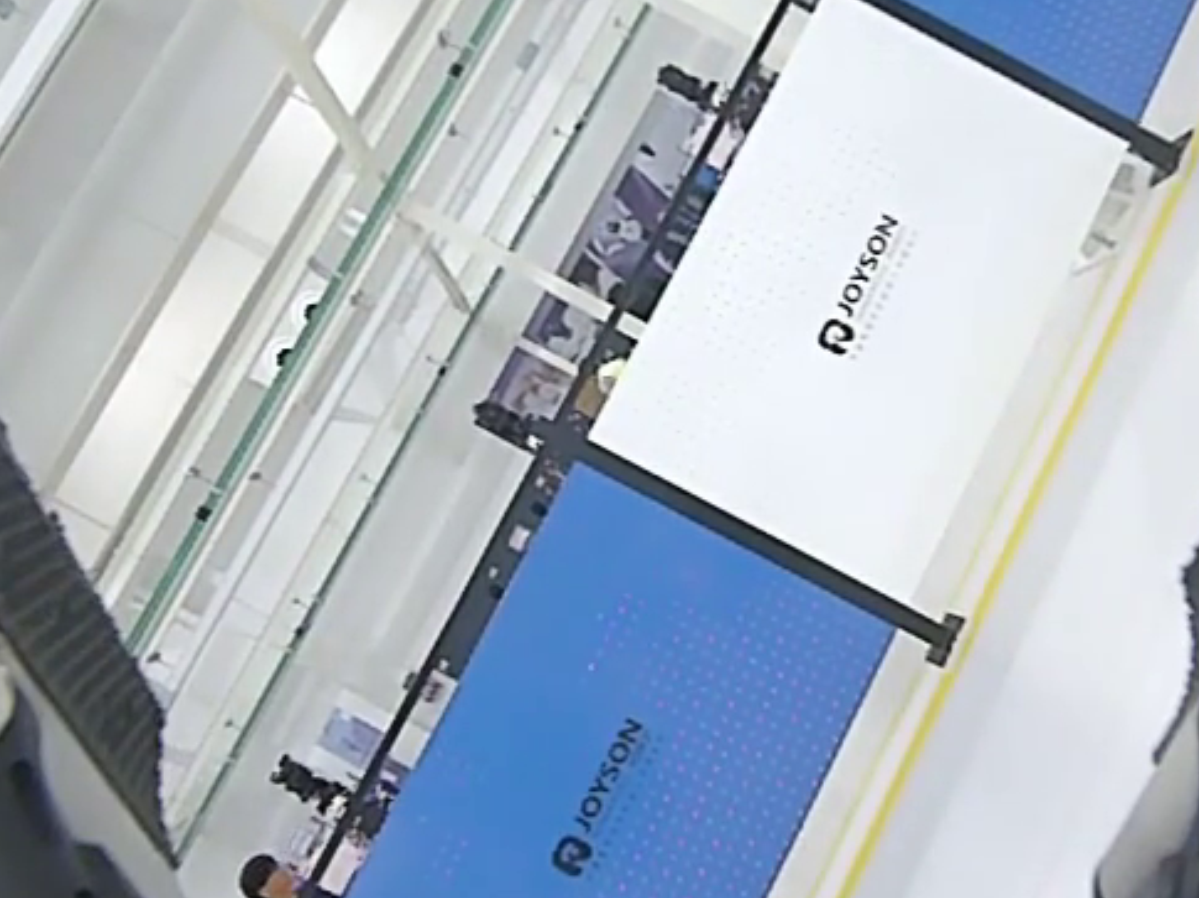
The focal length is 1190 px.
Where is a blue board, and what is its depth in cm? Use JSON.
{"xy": [559, 891], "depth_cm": 274.2}
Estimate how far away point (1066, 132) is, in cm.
307.5
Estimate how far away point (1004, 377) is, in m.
2.981
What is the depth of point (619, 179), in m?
5.738
